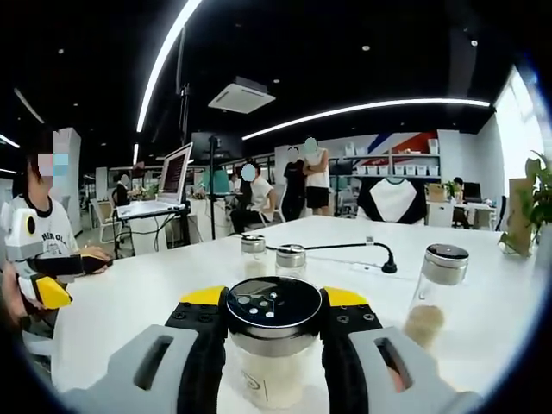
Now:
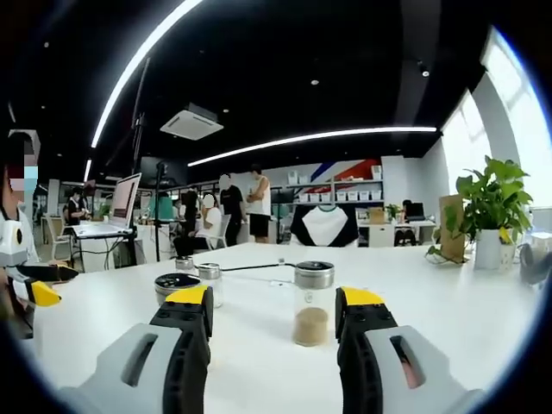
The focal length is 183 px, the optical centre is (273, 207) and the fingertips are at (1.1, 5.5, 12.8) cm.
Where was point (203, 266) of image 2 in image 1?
[283, 249]
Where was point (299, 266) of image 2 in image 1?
[433, 251]
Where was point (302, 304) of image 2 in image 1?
[415, 301]
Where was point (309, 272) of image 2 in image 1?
[445, 260]
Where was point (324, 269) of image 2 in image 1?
[461, 258]
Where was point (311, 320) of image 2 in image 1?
[429, 324]
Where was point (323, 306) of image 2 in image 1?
[439, 305]
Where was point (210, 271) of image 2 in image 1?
[294, 256]
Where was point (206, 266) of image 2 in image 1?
[287, 248]
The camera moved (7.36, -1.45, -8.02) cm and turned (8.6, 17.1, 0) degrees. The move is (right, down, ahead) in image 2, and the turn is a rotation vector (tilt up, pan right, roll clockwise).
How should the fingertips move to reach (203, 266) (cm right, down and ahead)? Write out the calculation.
Match in image 1: (283, 249)
Lens distortion: too large to triangulate
Estimated depth ≈ 32.6 cm
Right of the camera ≈ -13.8 cm
Down from the camera ≈ 11.7 cm
Offset = (right, down, depth) - fingertips = (-13.8, 11.7, 32.6) - (1.1, 5.5, 12.8) = (-14.9, 6.2, 19.8) cm
Between the fingers? no
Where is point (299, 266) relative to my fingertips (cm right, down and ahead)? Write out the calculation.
Match in image 1: (433, 251)
Lens distortion: too large to triangulate
Estimated depth ≈ 22.7 cm
Right of the camera ≈ 3.4 cm
Down from the camera ≈ 7.8 cm
Offset = (right, down, depth) - fingertips = (3.4, 7.8, 22.7) - (1.1, 5.5, 12.8) = (2.3, 2.3, 9.9) cm
Between the fingers? no
